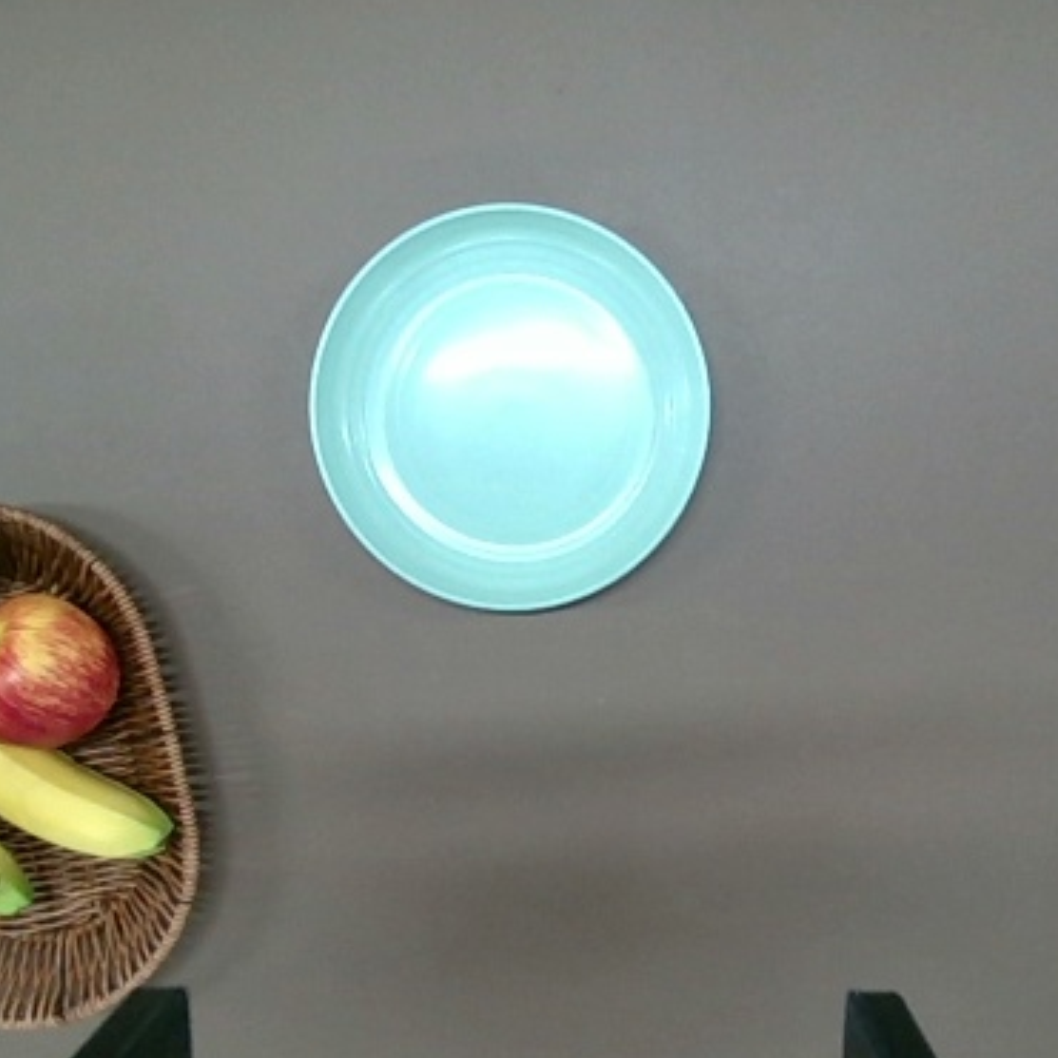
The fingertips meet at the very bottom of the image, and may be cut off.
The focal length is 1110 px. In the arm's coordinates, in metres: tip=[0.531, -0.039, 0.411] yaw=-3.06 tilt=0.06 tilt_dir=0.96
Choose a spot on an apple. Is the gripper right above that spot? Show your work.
Apple: pixel (32, 668)
Spot straight below the gripper: (601, 610)
Offset right in the image ≈ -0.263 m
Offset up in the image ≈ -0.012 m
Image right, in the arm's axes = (cos(yaw), sin(yaw)) = (cos(-3.06), sin(-3.06)) = (-0.997, -0.082)
Image up, in the arm's axes = (-sin(yaw), cos(yaw)) = (0.082, -0.997)
Move = offset right × image right + offset up × image up = -0.263 × (-0.997, -0.082) + (-0.012) × (0.082, -0.997) = (0.261, 0.034) m
Goal = tip + move = (0.531, -0.039) + (0.261, 0.034) = (0.792, -0.005) m
Length of the move = √(0.261² + 0.034²) = 0.263 m
Lined up (within 0.02 m)? 0.263 ≥ 0.02, so no
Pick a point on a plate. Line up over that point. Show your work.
Plate: pixel (509, 386)
Spot straight below the gripper: (601, 610)
Offset right in the image ≈ -0.045 m
Offset up in the image ≈ 0.116 m
Image right, in the arm's axes = (cos(yaw), sin(yaw)) = (cos(-3.06), sin(-3.06)) = (-0.997, -0.082)
Image up, in the arm's axes = (-sin(yaw), cos(yaw)) = (0.082, -0.997)
Move = offset right × image right + offset up × image up = -0.045 × (-0.997, -0.082) + 0.116 × (0.082, -0.997) = (0.054, -0.112) m
Goal = tip + move = (0.531, -0.039) + (0.054, -0.112) = (0.585, -0.151) m
Length of the move = √(0.054² + (-0.112)²) = 0.124 m
Lined up before the move (within 0.02 m)? 0.124 ≥ 0.02, so no
